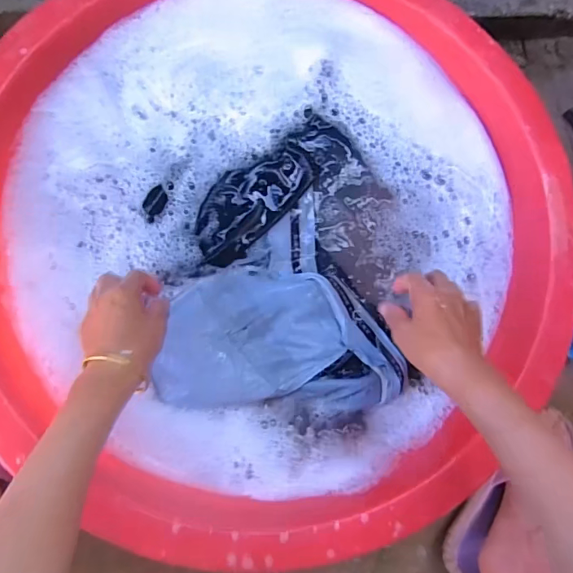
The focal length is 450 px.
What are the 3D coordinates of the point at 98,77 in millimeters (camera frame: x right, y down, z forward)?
(-226, -250, 543)

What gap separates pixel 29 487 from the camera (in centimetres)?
30.5

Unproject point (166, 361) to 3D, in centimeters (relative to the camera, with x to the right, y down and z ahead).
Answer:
(-13.9, 8.7, 52.5)

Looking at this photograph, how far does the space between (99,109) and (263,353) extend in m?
0.350

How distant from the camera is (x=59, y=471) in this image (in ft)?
1.050

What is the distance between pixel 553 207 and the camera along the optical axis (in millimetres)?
514

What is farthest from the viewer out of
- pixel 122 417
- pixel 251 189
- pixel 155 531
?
pixel 251 189

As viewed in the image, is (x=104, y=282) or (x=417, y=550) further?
(x=417, y=550)

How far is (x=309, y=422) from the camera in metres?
0.536

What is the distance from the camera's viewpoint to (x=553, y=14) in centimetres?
73.5

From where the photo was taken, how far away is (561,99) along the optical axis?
0.753 meters

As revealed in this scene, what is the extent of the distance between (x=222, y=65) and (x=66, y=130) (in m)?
0.204

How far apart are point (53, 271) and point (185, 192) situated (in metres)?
0.176

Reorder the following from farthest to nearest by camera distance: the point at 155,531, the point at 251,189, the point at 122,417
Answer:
1. the point at 251,189
2. the point at 122,417
3. the point at 155,531

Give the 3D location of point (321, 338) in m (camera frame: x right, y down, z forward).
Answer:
(0.042, 0.062, 0.532)

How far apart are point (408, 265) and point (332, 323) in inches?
5.04

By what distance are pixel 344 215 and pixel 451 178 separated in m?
0.143

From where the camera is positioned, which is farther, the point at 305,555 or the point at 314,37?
the point at 314,37

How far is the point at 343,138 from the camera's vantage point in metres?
0.579

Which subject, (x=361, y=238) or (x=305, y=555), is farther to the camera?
(x=361, y=238)

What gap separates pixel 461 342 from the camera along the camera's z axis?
0.400 m

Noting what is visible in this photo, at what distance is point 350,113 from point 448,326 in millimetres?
315

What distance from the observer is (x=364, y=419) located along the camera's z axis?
21.44 inches
